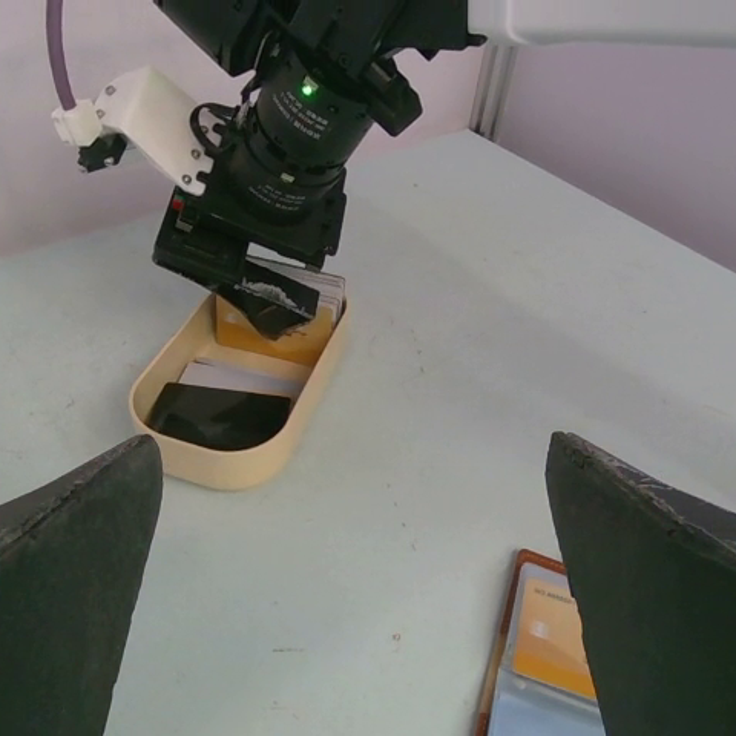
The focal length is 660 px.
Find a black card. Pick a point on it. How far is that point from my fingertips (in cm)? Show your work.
Where the fingertips would meet: pixel (353, 449), depth ≈ 14.9 cm
Black card: pixel (224, 420), depth ≈ 42.6 cm
Ahead = object depth - fingertip depth = 42.6 - 14.9 = 27.7 cm
Right of the fingertips ≈ -8.6 cm
Down from the fingertips ≈ 1.5 cm
Straight-line distance = sqrt(ahead^2 + right^2 + down^2) = sqrt(27.7^2 + (-8.6)^2 + 1.5^2) = 29.0 cm
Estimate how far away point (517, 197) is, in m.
0.72
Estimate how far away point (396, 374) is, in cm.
49.8
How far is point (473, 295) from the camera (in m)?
0.58
